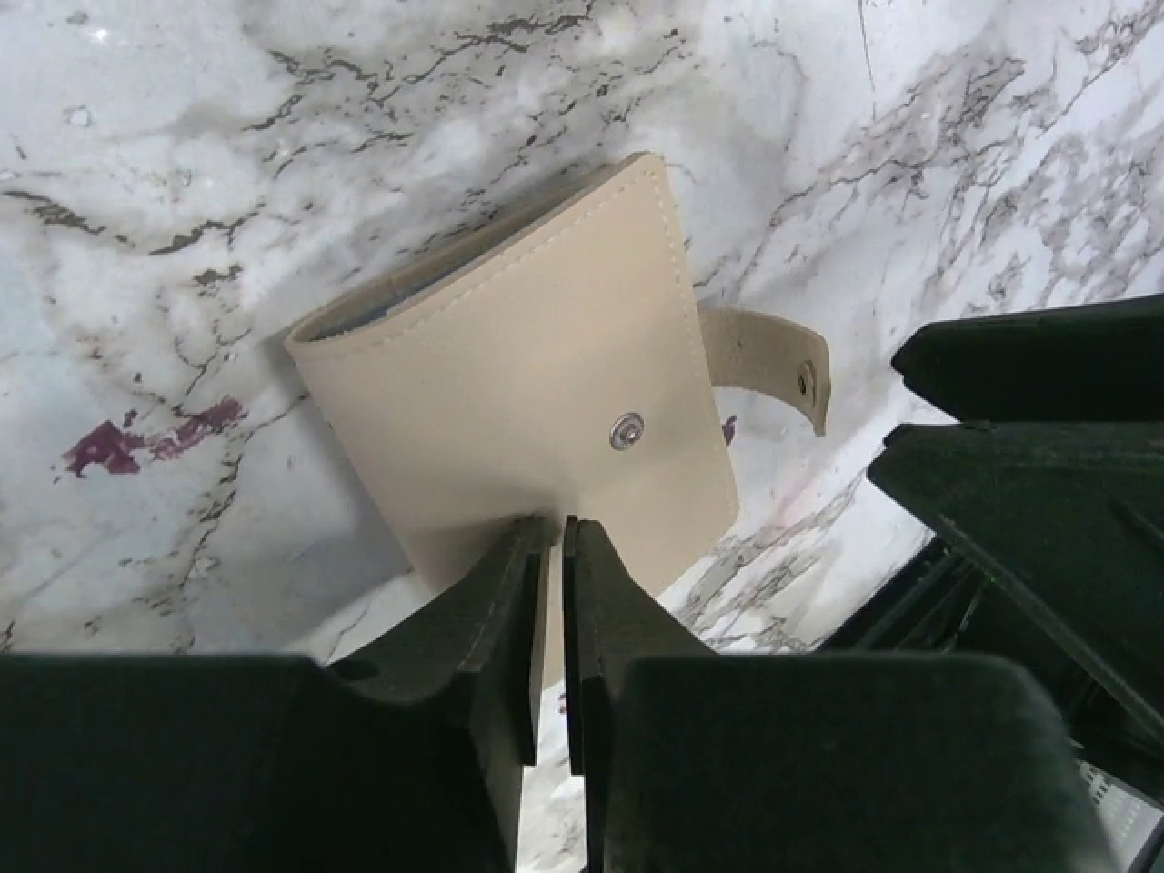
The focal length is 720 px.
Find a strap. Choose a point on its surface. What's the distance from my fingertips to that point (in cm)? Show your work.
Where the fingertips would meet: at (555, 536), depth: about 14.9 cm
Strap: at (773, 364), depth: about 16.4 cm
Forward = object depth - fingertip depth = 16.4 - 14.9 = 1.5 cm
Right of the fingertips: about 4.9 cm
Down from the fingertips: about -3.7 cm
Distance = sqrt(forward^2 + right^2 + down^2) = sqrt(1.5^2 + 4.9^2 + (-3.7)^2) = 6.3 cm
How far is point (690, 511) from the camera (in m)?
0.177
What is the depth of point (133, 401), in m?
0.107
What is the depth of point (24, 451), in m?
0.101
